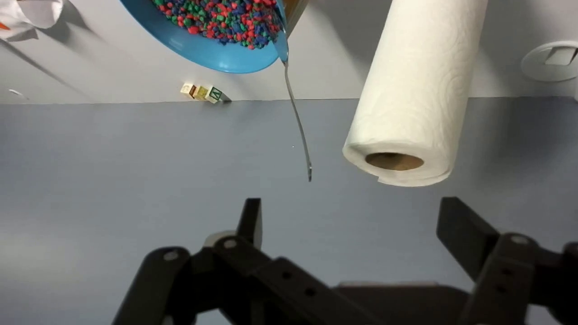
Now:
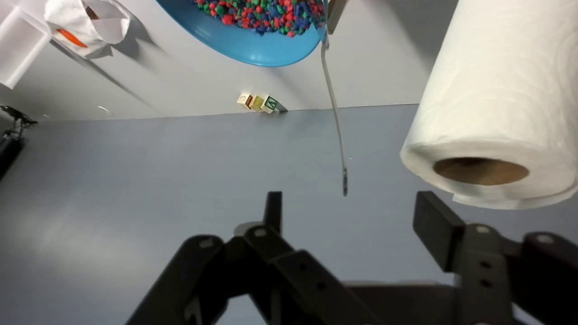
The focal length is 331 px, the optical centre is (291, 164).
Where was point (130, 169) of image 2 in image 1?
[57, 160]
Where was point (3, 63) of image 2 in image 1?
out of view
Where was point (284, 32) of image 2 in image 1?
[245, 45]
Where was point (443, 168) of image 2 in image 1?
[371, 159]
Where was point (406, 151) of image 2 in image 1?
[346, 148]
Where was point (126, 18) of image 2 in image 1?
[58, 2]
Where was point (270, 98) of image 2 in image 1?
[214, 89]
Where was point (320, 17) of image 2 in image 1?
[277, 38]
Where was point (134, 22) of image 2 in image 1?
[67, 7]
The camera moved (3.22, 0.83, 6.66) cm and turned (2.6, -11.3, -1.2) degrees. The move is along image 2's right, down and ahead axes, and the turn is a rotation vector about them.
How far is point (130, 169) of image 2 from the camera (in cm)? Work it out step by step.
In image 1: (57, 160)
Lens distortion: small
Without the rotation = (57, 160) rotated by (-2.6, 11.3, 1.2) degrees = (144, 171)
Shift in x = 144 − 130 = 14 px
Pixels from centre = 144 − 291 = -147 px
Depth = (focal length × move right − pixels from centre × move ahead) / shift = (331 × 3.22 − (-147) × 6.66) / 14 = (1065.82 − (-979.02)) / 14 = 2044.84 / 14 = 146.1 cm
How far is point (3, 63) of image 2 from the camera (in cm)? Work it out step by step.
In image 1: out of view, so can't triangulate
Estimated depth ≈ 100.8 cm
